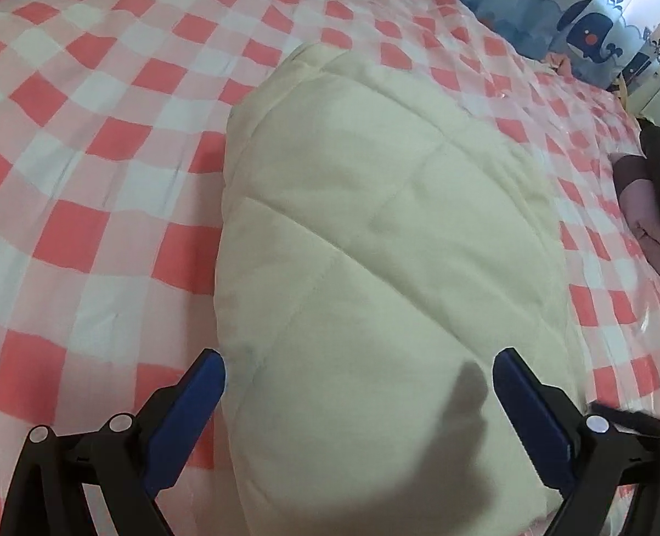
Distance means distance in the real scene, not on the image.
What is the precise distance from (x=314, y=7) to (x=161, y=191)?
1.624ft

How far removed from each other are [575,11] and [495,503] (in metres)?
1.386

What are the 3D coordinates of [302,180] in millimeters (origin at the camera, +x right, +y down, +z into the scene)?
(-12, -38, 142)

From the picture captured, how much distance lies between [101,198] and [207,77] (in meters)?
0.211

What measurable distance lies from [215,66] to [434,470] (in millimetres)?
447

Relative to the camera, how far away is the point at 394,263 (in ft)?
0.417

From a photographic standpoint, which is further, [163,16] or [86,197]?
[163,16]

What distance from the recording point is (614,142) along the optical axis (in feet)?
2.284

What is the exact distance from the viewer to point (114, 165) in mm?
240

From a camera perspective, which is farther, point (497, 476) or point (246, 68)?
point (246, 68)

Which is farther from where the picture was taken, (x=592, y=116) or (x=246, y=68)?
(x=592, y=116)

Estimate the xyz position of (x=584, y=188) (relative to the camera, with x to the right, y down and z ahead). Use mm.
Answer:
(485, -150, 497)

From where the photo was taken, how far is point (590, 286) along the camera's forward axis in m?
0.357

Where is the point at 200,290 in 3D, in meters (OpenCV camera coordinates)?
(-0.089, 0.016, 0.219)

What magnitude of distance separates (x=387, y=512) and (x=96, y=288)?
0.213 metres

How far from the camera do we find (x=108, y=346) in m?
0.174

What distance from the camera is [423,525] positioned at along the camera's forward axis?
9.1 cm

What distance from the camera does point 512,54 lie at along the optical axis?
64.0 centimetres

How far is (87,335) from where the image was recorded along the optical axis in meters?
0.171

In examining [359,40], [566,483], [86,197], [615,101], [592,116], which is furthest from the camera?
[615,101]

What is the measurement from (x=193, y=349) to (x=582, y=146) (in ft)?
2.858

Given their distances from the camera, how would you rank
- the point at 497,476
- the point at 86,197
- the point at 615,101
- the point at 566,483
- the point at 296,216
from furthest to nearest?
the point at 615,101, the point at 86,197, the point at 296,216, the point at 497,476, the point at 566,483

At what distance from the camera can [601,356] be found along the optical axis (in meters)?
0.298
